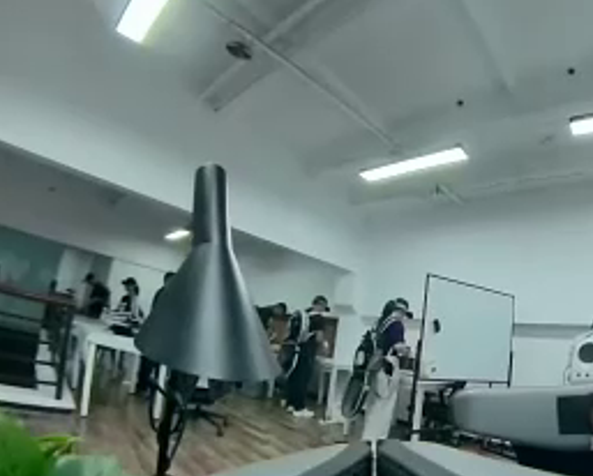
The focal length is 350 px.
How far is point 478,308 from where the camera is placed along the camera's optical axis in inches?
111.22

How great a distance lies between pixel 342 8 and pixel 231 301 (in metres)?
2.86

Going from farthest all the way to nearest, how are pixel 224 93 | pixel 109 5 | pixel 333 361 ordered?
1. pixel 333 361
2. pixel 224 93
3. pixel 109 5

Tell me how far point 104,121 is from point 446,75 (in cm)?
320.9

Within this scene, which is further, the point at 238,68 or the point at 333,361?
the point at 333,361

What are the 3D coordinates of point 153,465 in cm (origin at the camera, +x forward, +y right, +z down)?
(203.5, -101.6, 148.1)

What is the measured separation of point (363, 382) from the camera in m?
3.08

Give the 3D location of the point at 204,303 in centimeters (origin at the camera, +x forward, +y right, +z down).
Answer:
(33.1, -8.9, 6.2)

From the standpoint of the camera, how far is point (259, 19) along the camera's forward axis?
2862 mm

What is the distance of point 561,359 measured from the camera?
2672mm

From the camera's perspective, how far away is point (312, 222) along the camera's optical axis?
4.67m

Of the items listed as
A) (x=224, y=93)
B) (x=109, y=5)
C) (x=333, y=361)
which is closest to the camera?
(x=109, y=5)

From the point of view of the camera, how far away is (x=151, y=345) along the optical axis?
0.30 metres

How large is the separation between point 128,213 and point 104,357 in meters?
2.10

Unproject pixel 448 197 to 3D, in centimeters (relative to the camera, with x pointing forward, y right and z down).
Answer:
(387.6, 179.0, -51.1)

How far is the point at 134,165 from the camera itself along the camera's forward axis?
3413 millimetres

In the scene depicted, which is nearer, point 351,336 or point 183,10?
point 183,10

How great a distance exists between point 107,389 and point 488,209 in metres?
4.99

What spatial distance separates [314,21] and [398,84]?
3.171 ft

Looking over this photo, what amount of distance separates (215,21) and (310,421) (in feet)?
14.08

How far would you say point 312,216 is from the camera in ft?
15.38

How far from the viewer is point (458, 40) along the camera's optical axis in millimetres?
2446

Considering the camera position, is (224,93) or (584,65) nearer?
(584,65)
